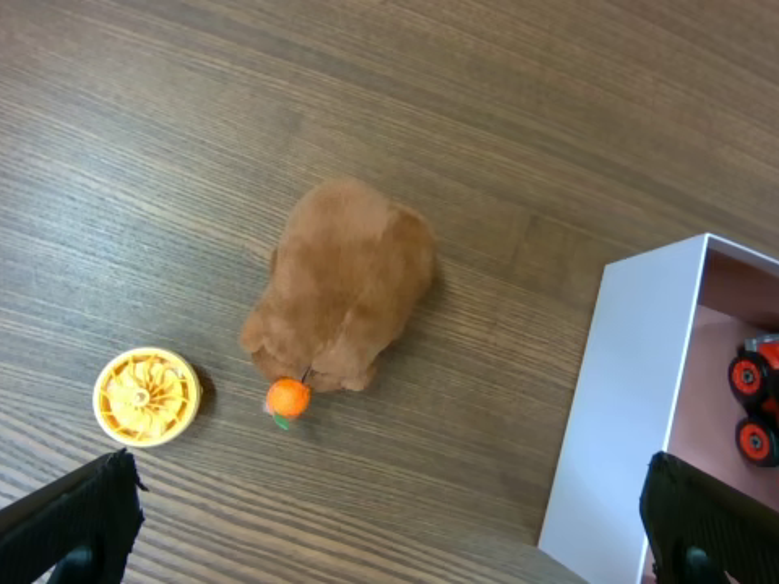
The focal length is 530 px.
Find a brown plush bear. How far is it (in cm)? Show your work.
Location: (354, 253)
Edge pixels: (296, 377), (385, 198)
Span in pixels = √((385 − 296)² + (377 − 198)²) = 200 px
Real span ≈ 9.8 cm
Distance from the camera = focal length × real span / span in pixels = 530 × 9.8 / 200 = 26.0 cm
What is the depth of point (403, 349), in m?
0.325
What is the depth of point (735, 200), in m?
0.393
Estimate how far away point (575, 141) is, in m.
0.371
